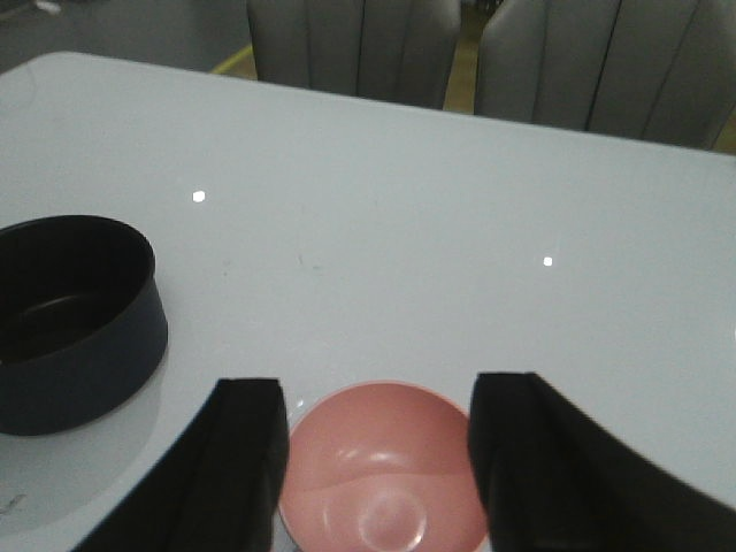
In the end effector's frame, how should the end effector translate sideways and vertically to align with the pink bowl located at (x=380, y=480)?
right: 0.006 meters, down: 0.204 meters
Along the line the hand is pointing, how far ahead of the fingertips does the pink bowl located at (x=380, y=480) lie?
approx. 0.213 meters
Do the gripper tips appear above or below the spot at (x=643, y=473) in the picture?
above
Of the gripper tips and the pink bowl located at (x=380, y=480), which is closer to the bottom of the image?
the pink bowl located at (x=380, y=480)
